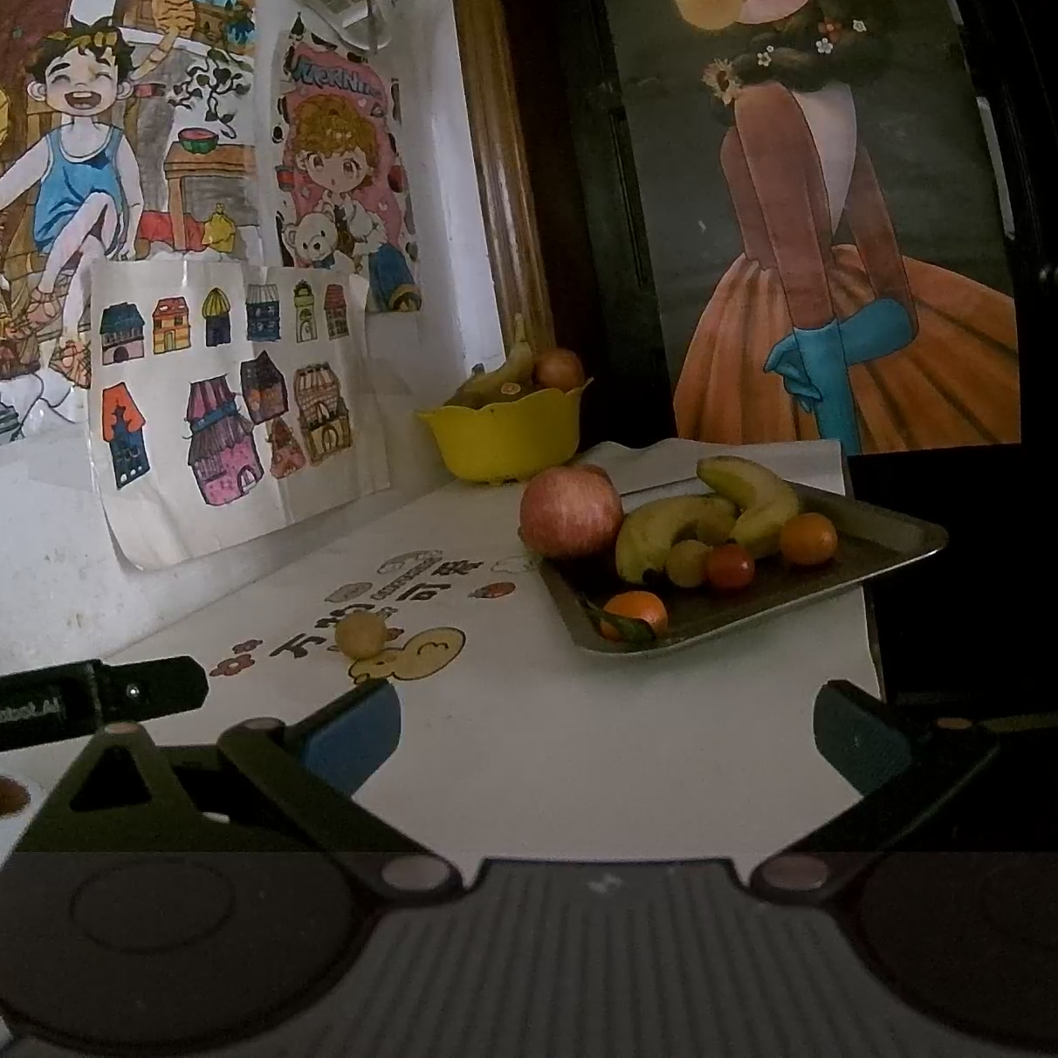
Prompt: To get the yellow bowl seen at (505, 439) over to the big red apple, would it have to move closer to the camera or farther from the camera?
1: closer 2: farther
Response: 1

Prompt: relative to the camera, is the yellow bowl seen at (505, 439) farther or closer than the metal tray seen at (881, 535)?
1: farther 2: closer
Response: 1

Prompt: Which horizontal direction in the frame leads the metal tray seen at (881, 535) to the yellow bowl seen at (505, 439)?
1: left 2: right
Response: 1

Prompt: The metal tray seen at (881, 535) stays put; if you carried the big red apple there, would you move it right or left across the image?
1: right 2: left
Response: 1

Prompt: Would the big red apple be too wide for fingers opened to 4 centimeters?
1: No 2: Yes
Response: 2

